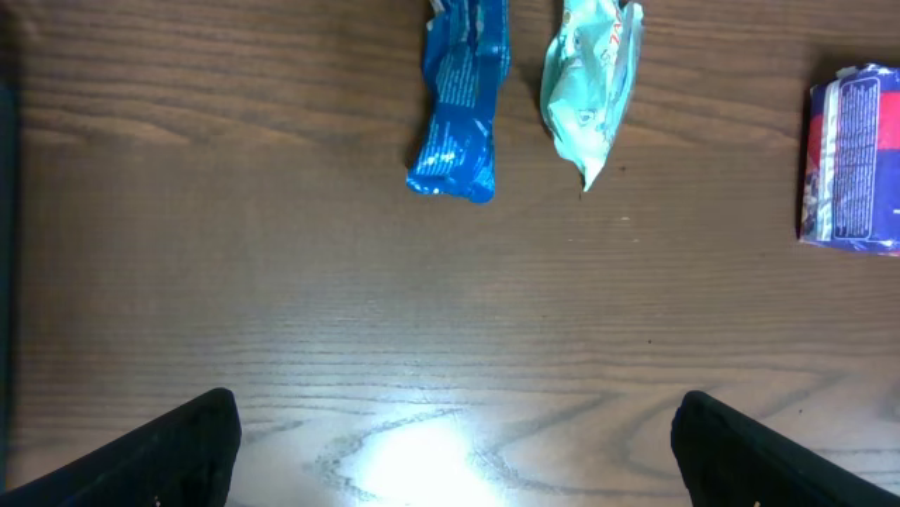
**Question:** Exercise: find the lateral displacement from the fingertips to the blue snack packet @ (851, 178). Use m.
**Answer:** right 0.273 metres

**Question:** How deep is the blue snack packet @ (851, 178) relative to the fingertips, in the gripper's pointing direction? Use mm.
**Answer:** 232 millimetres

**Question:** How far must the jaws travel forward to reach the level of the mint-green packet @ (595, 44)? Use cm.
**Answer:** 24.0 centimetres

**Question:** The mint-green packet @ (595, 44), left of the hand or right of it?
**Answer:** right

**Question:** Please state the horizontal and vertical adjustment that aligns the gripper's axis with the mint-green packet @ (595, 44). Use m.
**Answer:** right 0.088 metres, then up 0.065 metres

